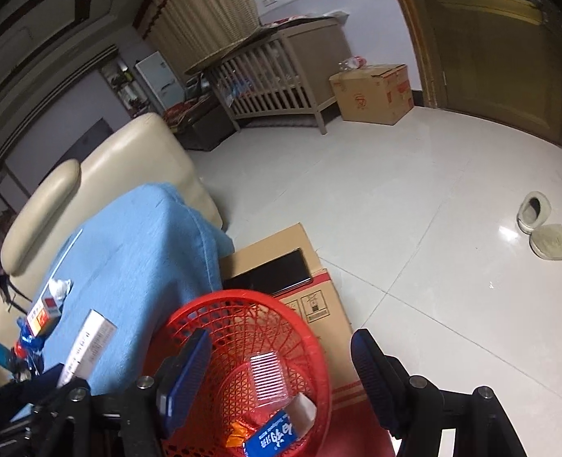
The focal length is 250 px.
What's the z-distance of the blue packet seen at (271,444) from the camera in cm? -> 19.0 centimetres
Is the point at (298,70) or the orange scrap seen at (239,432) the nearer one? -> The orange scrap seen at (239,432)
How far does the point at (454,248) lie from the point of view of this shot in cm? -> 78.2 centimetres
